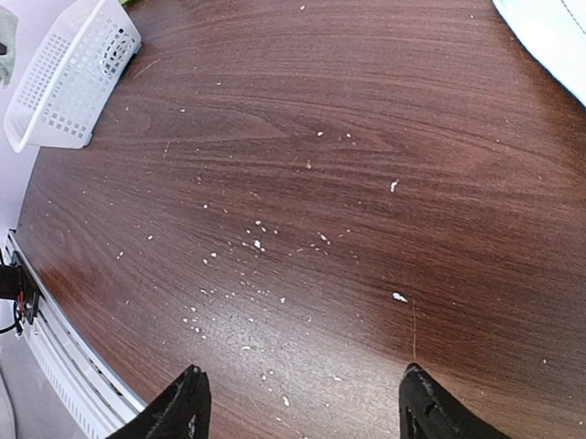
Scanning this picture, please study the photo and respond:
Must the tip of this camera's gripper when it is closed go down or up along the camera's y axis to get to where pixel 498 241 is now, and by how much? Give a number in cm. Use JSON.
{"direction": "up", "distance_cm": 4.0}

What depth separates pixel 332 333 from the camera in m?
0.184

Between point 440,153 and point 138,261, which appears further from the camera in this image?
point 138,261

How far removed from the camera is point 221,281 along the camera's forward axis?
8.91 inches

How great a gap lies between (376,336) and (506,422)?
0.103 meters

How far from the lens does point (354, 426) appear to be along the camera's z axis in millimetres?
164

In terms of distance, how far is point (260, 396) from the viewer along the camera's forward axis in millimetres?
193

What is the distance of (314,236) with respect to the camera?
203 millimetres

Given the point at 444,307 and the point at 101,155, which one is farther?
the point at 101,155

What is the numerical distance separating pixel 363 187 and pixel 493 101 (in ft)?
0.363

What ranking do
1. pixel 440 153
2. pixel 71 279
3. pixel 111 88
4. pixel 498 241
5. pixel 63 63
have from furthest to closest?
pixel 111 88, pixel 71 279, pixel 63 63, pixel 440 153, pixel 498 241

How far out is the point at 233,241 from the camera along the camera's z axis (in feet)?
0.751

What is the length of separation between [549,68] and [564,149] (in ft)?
0.184

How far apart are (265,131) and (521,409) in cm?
26.6

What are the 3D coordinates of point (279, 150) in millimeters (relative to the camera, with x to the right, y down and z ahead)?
(-13, -50, 229)

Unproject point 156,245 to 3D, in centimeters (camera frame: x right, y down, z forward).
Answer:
(-13.0, 2.6, 26.5)

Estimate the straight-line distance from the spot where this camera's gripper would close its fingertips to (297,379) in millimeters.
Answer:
108

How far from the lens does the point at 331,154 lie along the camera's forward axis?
21.1 cm

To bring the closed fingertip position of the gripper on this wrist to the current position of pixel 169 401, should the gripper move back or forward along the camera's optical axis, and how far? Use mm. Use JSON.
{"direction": "back", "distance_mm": 23}

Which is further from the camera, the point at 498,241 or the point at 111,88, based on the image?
the point at 111,88

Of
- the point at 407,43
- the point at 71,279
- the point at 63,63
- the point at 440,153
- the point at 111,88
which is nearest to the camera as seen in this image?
the point at 440,153

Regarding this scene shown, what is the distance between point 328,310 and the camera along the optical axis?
0.620ft

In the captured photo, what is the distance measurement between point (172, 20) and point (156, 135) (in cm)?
20.8

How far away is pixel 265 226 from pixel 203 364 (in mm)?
120

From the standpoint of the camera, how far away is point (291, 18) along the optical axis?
10.22 inches

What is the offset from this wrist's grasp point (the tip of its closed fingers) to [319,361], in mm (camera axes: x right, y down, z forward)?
(12, 37, 91)

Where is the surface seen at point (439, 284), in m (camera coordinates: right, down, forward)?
(0.082, 0.039, 0.164)
